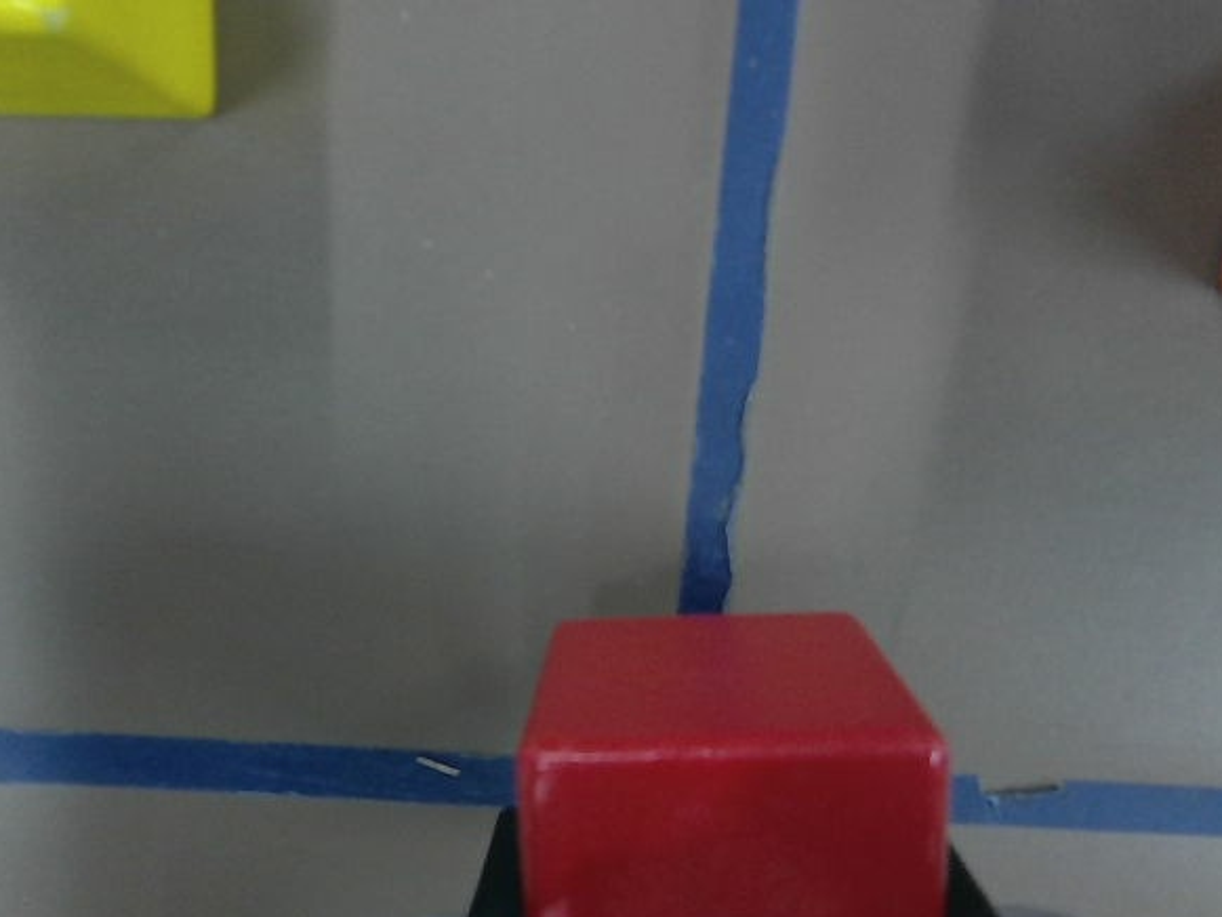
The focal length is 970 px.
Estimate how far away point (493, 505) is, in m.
0.17
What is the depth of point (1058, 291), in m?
0.17
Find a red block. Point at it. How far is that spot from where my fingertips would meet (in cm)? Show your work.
Where the fingertips would meet: pixel (709, 857), depth ~ 16.0 cm
Red block: pixel (735, 777), depth ~ 11.4 cm
Forward = object depth - fingertip depth = 11.4 - 16.0 = -4.6 cm
Right of the fingertips ~ 0.0 cm
Down from the fingertips ~ -2.6 cm
Straight-line distance = sqrt(forward**2 + right**2 + down**2) = sqrt((-4.6)**2 + 0.0**2 + (-2.6)**2) = 5.3 cm
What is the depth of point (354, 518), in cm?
16.5
